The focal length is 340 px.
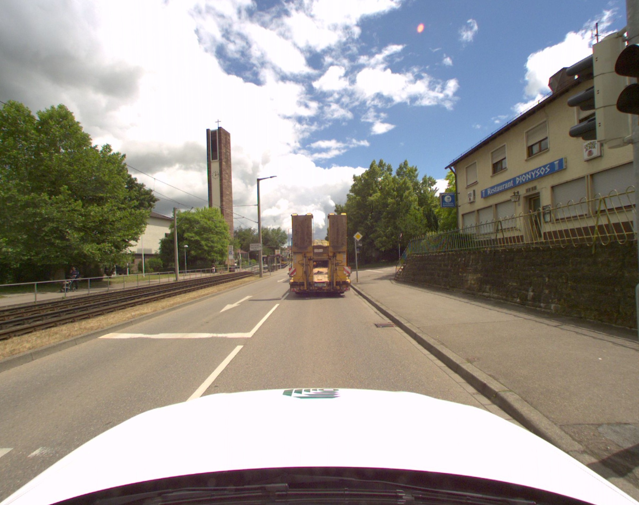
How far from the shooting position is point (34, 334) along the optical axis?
7.84 m

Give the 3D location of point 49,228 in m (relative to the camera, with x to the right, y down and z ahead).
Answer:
(-17.07, -1.47, 21.00)

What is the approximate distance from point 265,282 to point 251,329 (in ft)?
58.7

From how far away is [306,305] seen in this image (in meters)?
11.8

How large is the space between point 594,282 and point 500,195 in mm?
13994

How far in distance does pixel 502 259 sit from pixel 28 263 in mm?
31426

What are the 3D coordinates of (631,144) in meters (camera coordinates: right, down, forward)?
(2.39, -0.82, 2.74)

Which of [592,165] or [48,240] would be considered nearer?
[592,165]

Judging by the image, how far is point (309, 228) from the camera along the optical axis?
13.8 m

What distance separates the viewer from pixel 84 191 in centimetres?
2613

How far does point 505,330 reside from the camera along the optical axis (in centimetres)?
636

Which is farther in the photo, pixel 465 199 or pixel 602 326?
pixel 465 199

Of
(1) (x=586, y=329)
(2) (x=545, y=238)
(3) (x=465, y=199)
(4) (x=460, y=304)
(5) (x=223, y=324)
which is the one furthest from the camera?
(3) (x=465, y=199)

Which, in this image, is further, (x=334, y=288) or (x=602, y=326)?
(x=334, y=288)

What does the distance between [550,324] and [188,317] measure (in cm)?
858

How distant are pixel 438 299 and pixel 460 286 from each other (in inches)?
85.2

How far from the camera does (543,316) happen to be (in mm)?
7464

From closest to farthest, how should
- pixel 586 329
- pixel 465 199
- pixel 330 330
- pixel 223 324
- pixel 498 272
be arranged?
pixel 586 329 → pixel 330 330 → pixel 223 324 → pixel 498 272 → pixel 465 199

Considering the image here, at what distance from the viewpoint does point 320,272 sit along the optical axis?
58.3 ft

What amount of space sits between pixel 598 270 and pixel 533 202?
11987 mm

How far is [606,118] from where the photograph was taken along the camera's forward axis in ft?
9.30

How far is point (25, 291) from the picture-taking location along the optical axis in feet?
70.6

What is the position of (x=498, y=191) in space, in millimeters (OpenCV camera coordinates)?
(9884, -3308, 19546)
